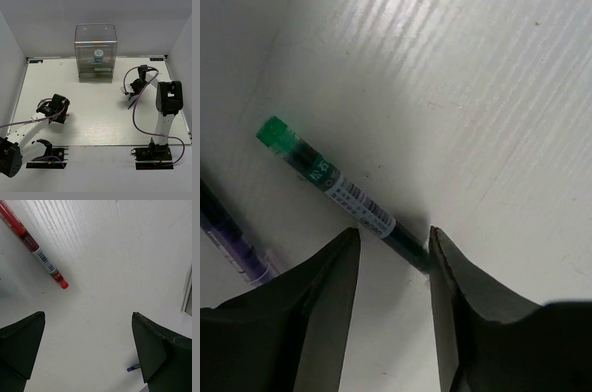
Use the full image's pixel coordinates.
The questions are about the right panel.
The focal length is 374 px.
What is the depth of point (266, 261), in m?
0.146
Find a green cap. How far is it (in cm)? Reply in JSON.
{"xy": [278, 135], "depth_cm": 12.1}
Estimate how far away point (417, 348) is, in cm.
19.1
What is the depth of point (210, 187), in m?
0.128
